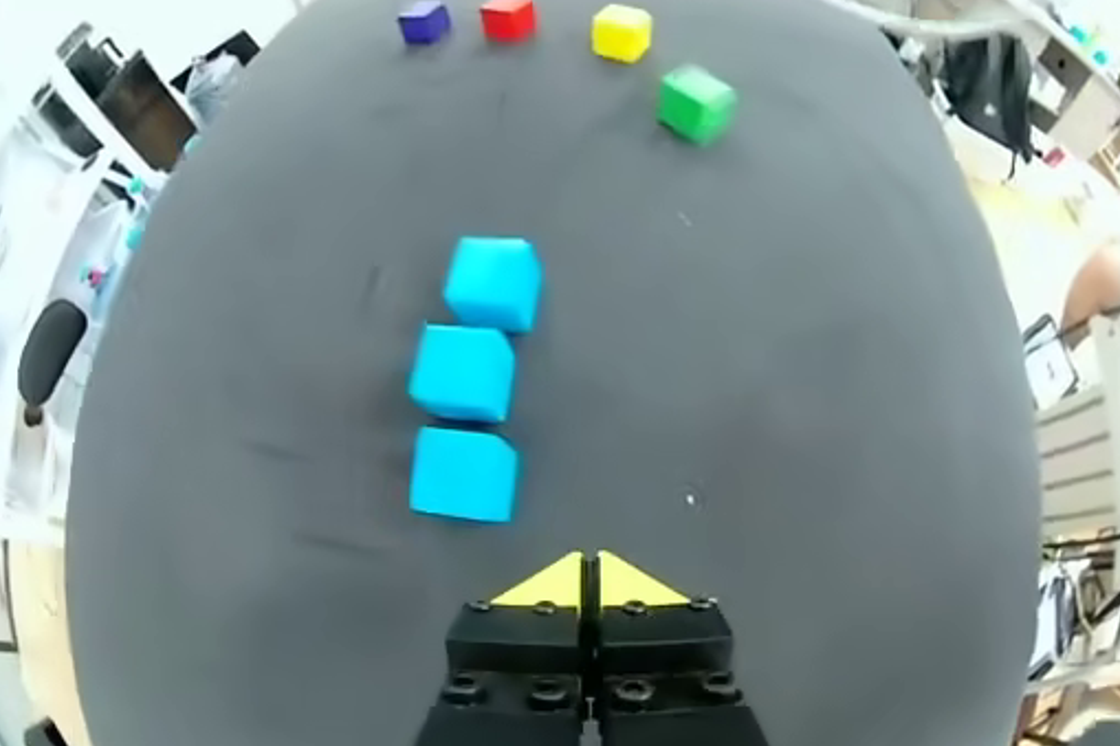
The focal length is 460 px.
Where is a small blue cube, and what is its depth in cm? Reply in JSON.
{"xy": [463, 469], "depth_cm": 15.6}
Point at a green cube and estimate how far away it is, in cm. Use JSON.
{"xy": [696, 102], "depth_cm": 21.3}
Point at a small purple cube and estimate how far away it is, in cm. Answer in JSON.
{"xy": [423, 20], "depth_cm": 26.6}
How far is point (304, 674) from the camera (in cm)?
15.4
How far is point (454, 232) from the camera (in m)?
0.223
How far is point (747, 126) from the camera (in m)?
0.244
